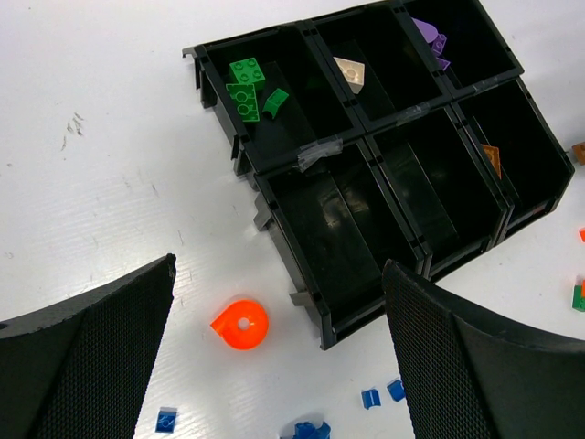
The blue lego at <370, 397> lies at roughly 0.378 meters from the camera.
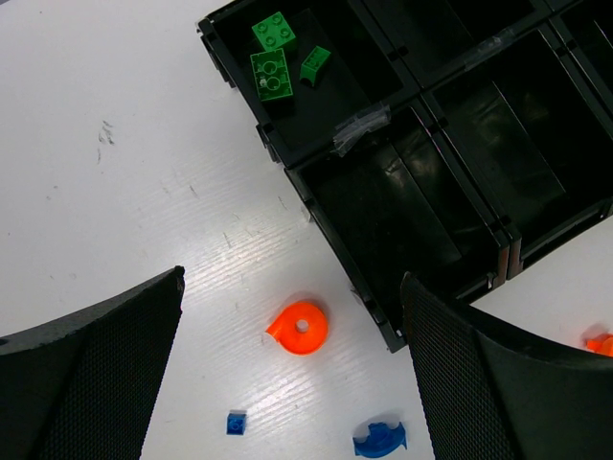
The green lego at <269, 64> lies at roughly 0.350 meters from the camera.
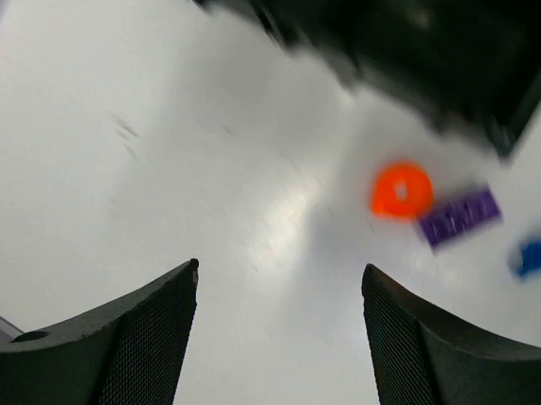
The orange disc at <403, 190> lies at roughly 0.309 meters from the camera.
